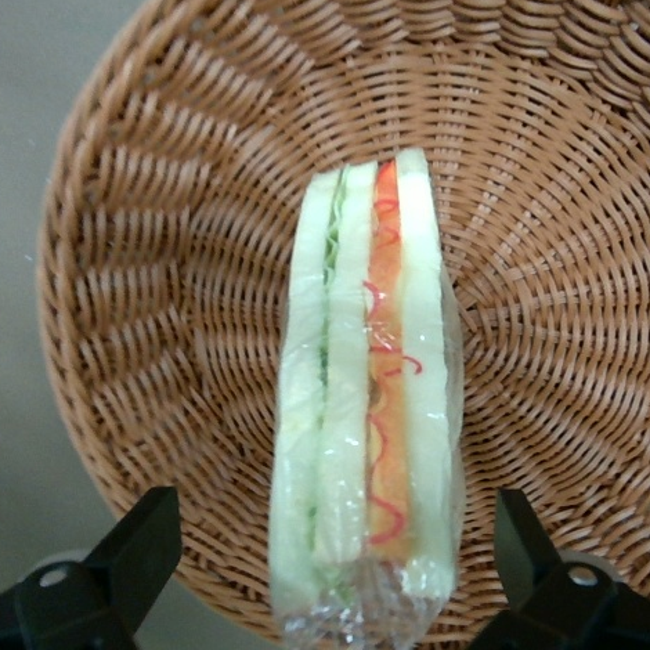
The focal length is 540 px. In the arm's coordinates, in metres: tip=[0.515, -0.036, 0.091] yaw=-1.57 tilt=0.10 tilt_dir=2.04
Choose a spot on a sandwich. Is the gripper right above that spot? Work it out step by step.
Sandwich: pixel (365, 403)
Spot straight below the gripper: (341, 497)
Gap right in the image ≈ 0.009 m
Gap up in the image ≈ 0.033 m
Image right, in the arm's axes = (cos(yaw), sin(yaw)) = (cos(-1.57), sin(-1.57)) = (0.001, -1.000)
Image up, in the arm's axes = (-sin(yaw), cos(yaw)) = (1.000, 0.001)
Move = gap right × image right + gap up × image up = 0.009 × (0.001, -1.000) + 0.033 × (1.000, 0.001) = (0.033, -0.009) m
New position = tip + move = (0.515, -0.036) + (0.033, -0.009) = (0.548, -0.045) m
Distance to move = √(0.033² + (-0.009)²) = 0.034 m
Lined up (within 0.02 m)? 0.034 ≥ 0.02, so no
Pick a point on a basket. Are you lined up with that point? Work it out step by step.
Basket: pixel (599, 262)
Spot straight below the gripper: (341, 497)
Gap right in the image ≈ 0.096 m
Gap up in the image ≈ 0.064 m
Image right, in the arm's axes = (cos(yaw), sin(yaw)) = (cos(-1.57), sin(-1.57)) = (0.001, -1.000)
Image up, in the arm's axes = (-sin(yaw), cos(yaw)) = (1.000, 0.001)
Move = gap right × image right + gap up × image up = 0.096 × (0.001, -1.000) + 0.064 × (1.000, 0.001) = (0.064, -0.096) m
New position = tip + move = (0.515, -0.036) + (0.064, -0.096) = (0.579, -0.132) m
Distance to move = √(0.064² + (-0.096)²) = 0.115 m
Lined up (within 0.02 m)? 0.115 ≥ 0.02, so no
